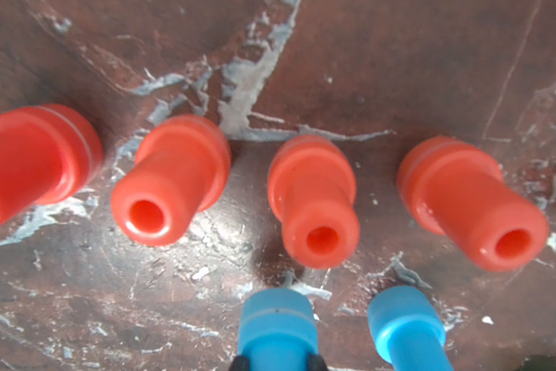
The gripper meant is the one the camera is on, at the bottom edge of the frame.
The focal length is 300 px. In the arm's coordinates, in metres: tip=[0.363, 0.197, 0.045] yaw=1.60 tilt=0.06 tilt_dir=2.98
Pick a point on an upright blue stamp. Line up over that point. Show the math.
Upright blue stamp: at (278, 329)
Where the gripper would land: (278, 370)
Gap right in the picture ≈ -0.001 m
Gap up in the picture ≈ 0.014 m
Picture right, in the arm's axes = (cos(yaw), sin(yaw)) = (cos(1.60), sin(1.60)) = (-0.029, 1.000)
Picture up, in the arm's axes = (-sin(yaw), cos(yaw)) = (-1.000, -0.029)
Move = gap right * picture right + gap up * picture up = -0.001 * (-0.029, 1.000) + 0.014 * (-1.000, -0.029) = (-0.014, -0.001) m
Target = tip + move = (0.363, 0.197) + (-0.014, -0.001) = (0.349, 0.196) m
Distance to move = sqrt((-0.014)^2 + (-0.001)^2) = 0.014 m
Already lined up (within 0.02 m)? 0.014 < 0.02, so yes
